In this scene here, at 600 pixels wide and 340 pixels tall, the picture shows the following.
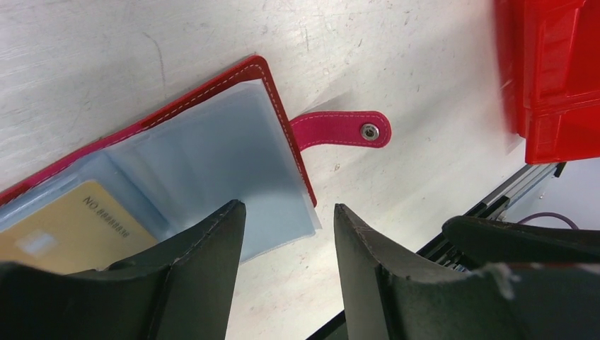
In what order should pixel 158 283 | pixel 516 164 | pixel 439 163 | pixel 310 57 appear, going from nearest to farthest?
pixel 158 283 < pixel 310 57 < pixel 439 163 < pixel 516 164

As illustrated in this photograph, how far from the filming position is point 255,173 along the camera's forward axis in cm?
14.8

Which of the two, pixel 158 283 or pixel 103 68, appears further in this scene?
pixel 103 68

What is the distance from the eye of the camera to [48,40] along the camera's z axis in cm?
9.5

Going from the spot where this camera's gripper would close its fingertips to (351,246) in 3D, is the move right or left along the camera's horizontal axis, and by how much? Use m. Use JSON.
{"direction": "right", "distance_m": 0.022}

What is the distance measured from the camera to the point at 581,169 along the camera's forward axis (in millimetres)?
558

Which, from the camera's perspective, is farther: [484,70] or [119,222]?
[484,70]

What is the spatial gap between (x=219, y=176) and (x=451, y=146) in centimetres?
23.6

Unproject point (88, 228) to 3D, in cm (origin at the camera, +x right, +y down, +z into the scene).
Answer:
(-8.1, 2.1, 11.6)

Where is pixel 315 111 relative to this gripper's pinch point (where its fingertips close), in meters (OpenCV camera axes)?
(0.015, -0.052, 0.023)

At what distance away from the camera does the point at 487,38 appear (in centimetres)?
23.6

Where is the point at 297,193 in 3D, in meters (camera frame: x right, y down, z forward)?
(0.000, 0.010, 0.163)

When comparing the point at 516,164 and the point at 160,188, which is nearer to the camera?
the point at 160,188

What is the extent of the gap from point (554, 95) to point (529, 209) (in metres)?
0.473

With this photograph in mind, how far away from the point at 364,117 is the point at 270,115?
0.162 feet

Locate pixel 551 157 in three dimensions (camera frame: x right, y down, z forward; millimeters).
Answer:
(290, -19, 346)

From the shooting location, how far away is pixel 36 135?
105 mm

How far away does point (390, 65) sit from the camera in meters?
0.189

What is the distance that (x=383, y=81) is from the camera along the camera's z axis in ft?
0.629

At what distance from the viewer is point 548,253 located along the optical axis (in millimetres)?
133

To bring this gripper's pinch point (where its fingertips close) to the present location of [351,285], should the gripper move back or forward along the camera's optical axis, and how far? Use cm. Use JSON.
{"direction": "back", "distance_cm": 5.1}

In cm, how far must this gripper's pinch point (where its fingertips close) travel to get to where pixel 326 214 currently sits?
8.1

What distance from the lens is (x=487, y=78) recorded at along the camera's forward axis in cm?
26.7

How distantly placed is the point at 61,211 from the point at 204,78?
0.073 m

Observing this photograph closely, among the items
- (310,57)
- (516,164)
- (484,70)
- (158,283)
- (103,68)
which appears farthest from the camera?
(516,164)

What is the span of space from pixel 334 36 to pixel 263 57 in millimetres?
42

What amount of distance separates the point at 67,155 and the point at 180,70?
52 mm
